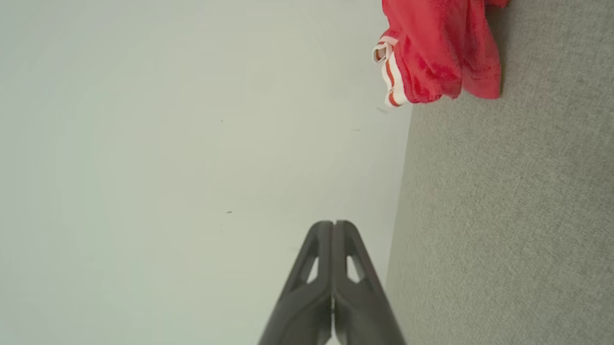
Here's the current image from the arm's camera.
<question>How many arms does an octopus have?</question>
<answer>Eight</answer>
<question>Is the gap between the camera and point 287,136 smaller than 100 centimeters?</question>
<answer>Yes.</answer>
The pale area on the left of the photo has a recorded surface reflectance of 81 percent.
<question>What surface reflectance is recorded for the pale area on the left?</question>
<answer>81 percent</answer>
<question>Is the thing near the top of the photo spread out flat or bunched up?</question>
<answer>Bunched up</answer>
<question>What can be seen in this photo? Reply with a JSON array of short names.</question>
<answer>["red cloth", "grey textured surface", "white wall", "grey gripper"]</answer>
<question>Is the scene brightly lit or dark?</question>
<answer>Brightly lit</answer>
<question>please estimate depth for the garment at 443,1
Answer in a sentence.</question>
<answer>The depth is 18.9 centimeters.</answer>
